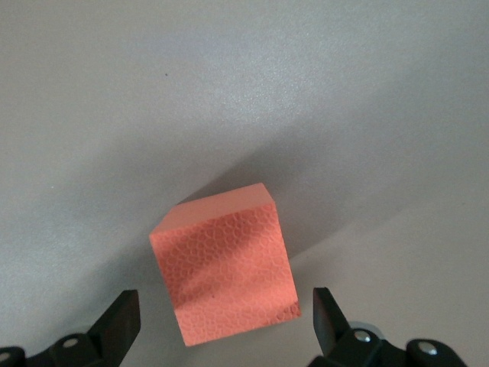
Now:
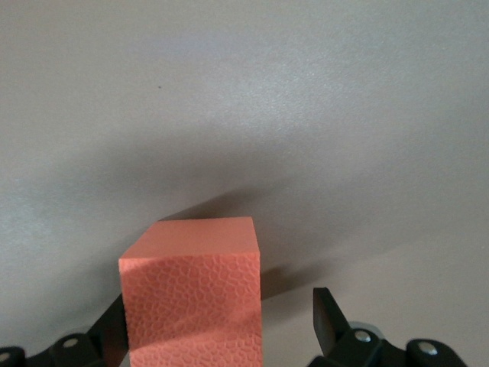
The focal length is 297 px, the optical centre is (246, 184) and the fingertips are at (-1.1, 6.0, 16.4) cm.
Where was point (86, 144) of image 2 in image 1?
[107, 141]
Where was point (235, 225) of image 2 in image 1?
[248, 191]
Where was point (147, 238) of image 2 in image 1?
[170, 217]
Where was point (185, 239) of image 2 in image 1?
[206, 211]
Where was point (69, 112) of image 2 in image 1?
[87, 114]
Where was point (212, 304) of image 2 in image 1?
[241, 259]
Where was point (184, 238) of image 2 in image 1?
[205, 210]
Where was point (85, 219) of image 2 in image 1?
[106, 218]
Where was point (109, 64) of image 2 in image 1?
[116, 62]
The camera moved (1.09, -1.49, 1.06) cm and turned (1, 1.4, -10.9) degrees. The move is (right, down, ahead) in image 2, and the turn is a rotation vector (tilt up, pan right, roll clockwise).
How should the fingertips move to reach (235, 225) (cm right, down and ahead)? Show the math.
Match in image 1: (248, 191)
Lens distortion: small
With the camera's turn undone = (248, 191) rotated by (-1, -1.4, 10.9) degrees = (239, 196)
Shift in y = 196 − 225 = -29 px
Pixels from centre = 196 − 184 = 12 px
Depth = (focal length × move down − pixels from centre × move ahead) / shift = (297 × (-1.49) − 12 × 1.06) / (-29) = (-442.53 − 12.72) / (-29) = -455.25 / (-29) = 15.7 cm
Right of the camera = (x − centre x) × depth / focal length = (235 − 246) × 15.7 / 297 = -0.6 cm
Down from the camera = (y − centre y) × depth / focal length = (225 − 184) × 15.7 / 297 = 2.2 cm
Offset = (right, down, depth) − fingertips = (-0.6, 2.2, 15.7) − (-1.1, 6.0, 16.4) = (0.5, -3.8, -0.7) cm
Is that point where the fingertips would close? no
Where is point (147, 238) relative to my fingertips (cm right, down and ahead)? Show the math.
Match in image 1: (170, 217)
Lens distortion: small
With the camera's turn undone = (170, 217) rotated by (-1, -1.4, 10.9) degrees = (157, 207)
Shift in y = 207 − 238 = -31 px
Pixels from centre = 207 − 184 = 23 px
Depth = (focal length × move down − pixels from centre × move ahead) / shift = (297 × (-1.49) − 23 × 1.06) / (-31) = (-442.53 − 24.38) / (-31) = -466.91 / (-31) = 15.1 cm
Right of the camera = (x − centre x) × depth / focal length = (147 − 246) × 15.1 / 297 = -5.0 cm
Down from the camera = (y − centre y) × depth / focal length = (238 − 184) × 15.1 / 297 = 2.7 cm
Offset = (right, down, depth) − fingertips = (-5.0, 2.7, 15.1) − (-1.1, 6.0, 16.4) = (-3.9, -3.3, -1.3) cm
Is that point where the fingertips would close? no
